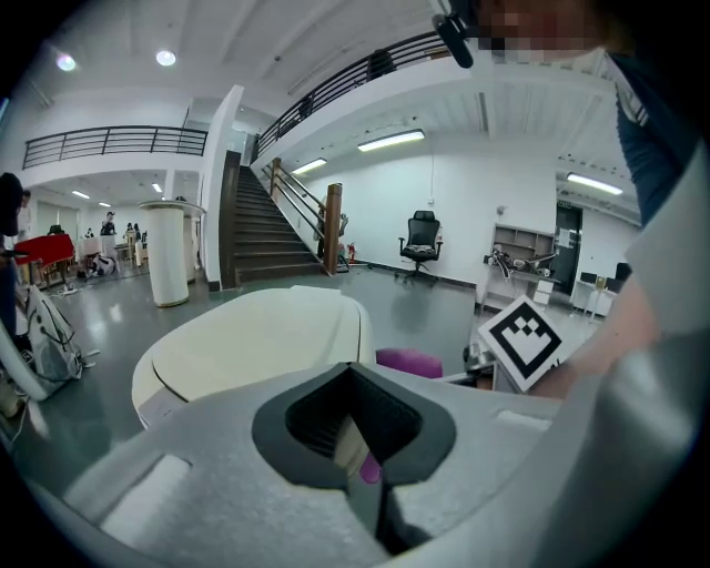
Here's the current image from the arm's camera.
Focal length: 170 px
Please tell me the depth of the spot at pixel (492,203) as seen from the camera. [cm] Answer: Looks like 186.5 cm.
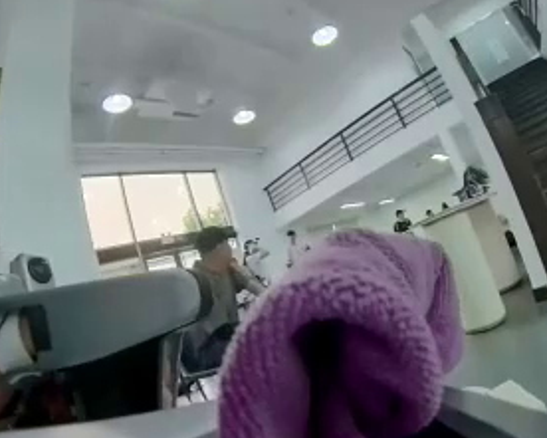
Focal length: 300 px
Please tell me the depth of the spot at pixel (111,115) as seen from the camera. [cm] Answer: Looks like 598.9 cm.
